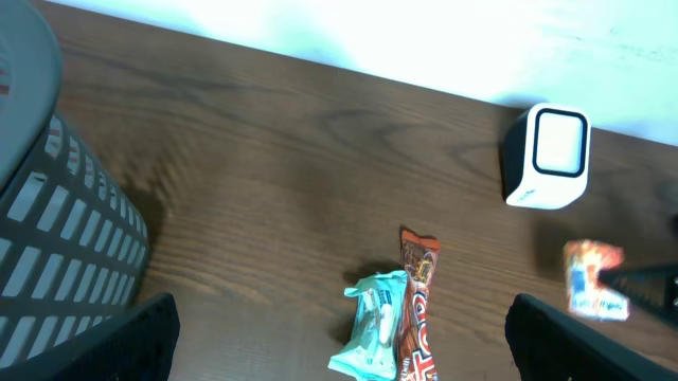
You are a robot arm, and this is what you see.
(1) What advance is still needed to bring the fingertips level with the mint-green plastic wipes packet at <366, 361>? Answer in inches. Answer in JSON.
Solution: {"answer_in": 6.5}
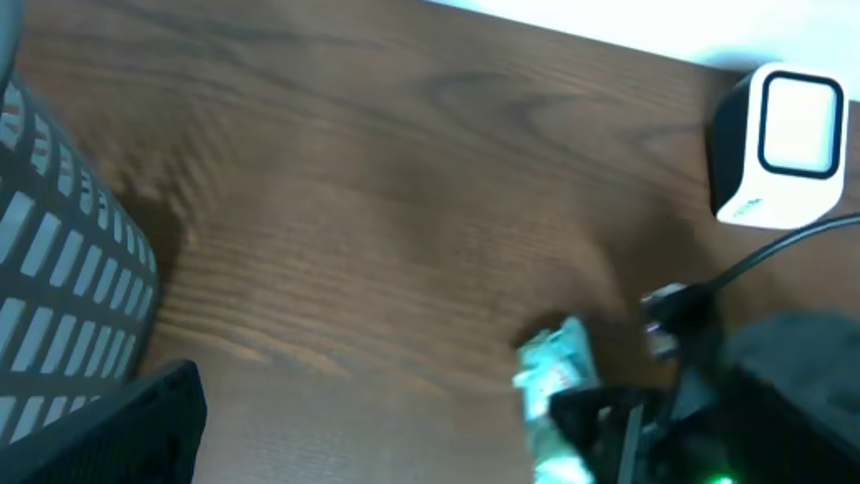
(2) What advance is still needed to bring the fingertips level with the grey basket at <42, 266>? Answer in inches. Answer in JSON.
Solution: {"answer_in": 4.7}
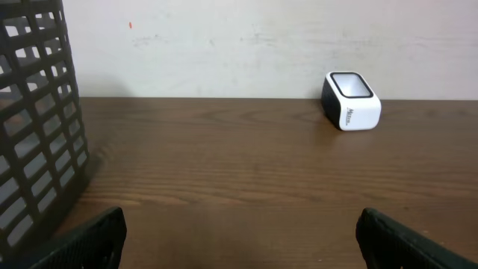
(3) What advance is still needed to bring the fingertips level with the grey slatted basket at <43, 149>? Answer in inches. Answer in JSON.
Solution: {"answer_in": 5.5}
